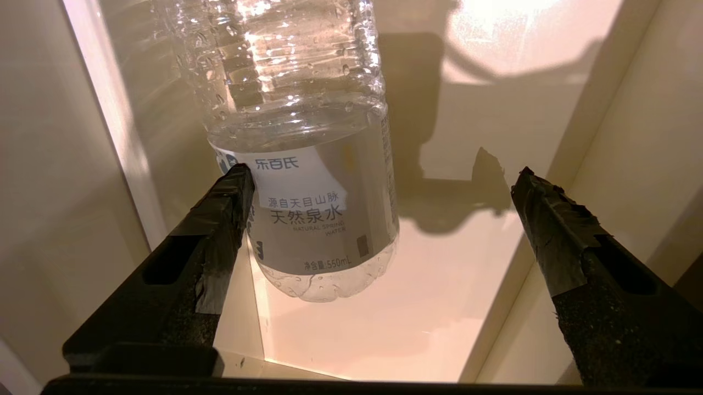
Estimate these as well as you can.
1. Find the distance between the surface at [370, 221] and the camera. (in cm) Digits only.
14.0
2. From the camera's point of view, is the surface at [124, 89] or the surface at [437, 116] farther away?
surface at [437, 116]
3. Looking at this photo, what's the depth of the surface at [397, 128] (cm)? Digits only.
17.7
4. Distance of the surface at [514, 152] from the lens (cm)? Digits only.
17.5
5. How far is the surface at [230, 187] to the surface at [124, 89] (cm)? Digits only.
5.8
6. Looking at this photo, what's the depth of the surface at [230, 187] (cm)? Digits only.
10.9
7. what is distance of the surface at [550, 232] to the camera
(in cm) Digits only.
10.4
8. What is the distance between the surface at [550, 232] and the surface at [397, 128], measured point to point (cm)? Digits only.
9.3
